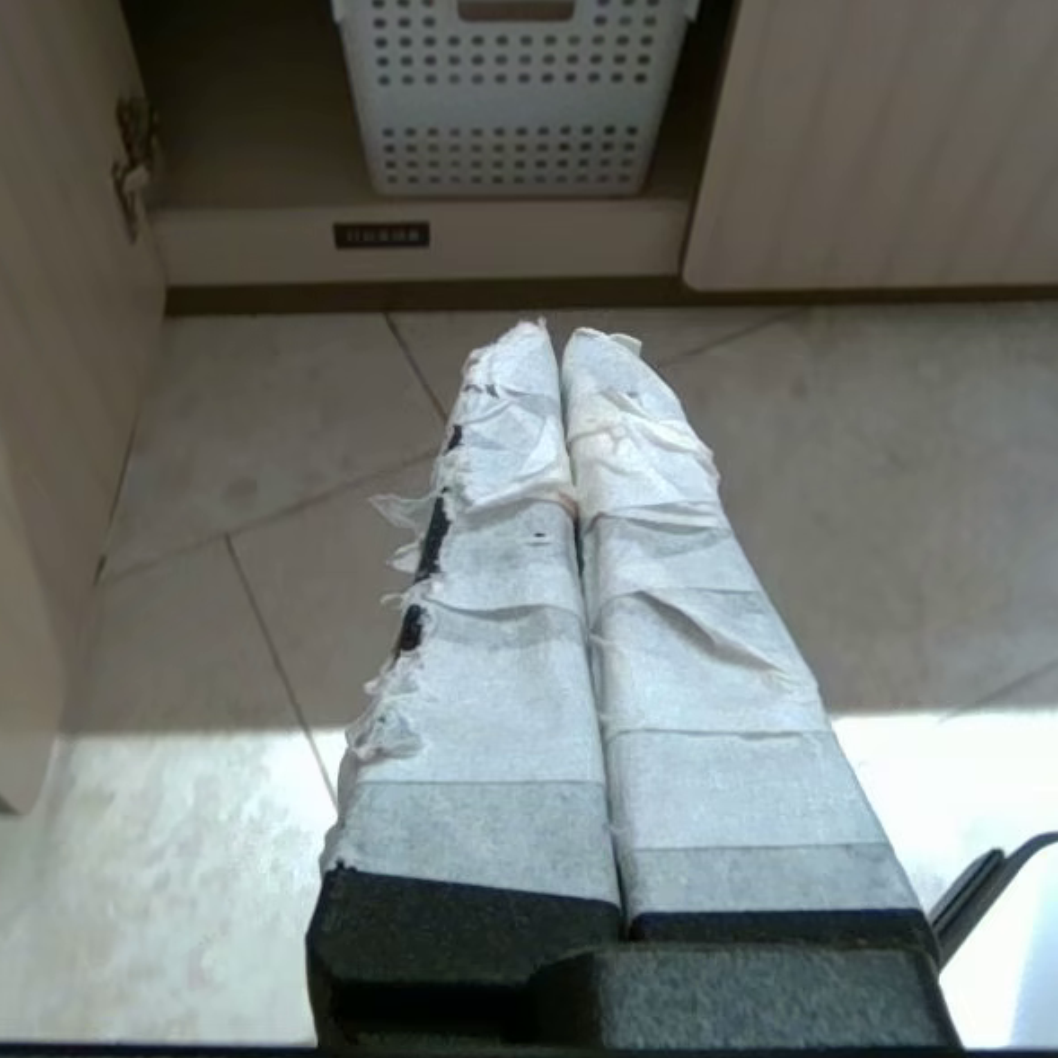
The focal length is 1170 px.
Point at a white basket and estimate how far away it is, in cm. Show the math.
Pixel: (509, 106)
Opposite edges: (349, 71), (695, 5)
Size in pixels = √((695 - 349)² + (71 - 5)²) = 352 px
True size ≈ 24.1 cm
Depth = focal length · true size / size in pixels = 1170 · 24.1 / 352 = 80.1 cm
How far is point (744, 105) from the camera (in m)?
0.759
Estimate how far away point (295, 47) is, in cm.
103.2
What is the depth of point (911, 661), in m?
0.781
